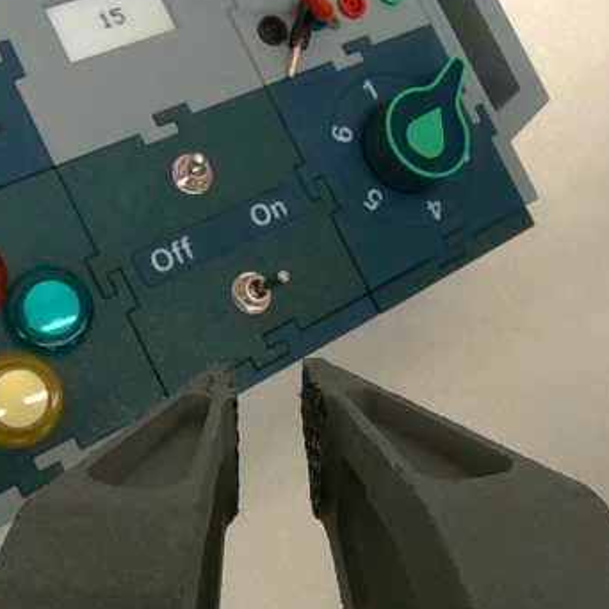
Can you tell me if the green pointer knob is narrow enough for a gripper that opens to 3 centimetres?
No
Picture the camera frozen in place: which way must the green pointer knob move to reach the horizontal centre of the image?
Left
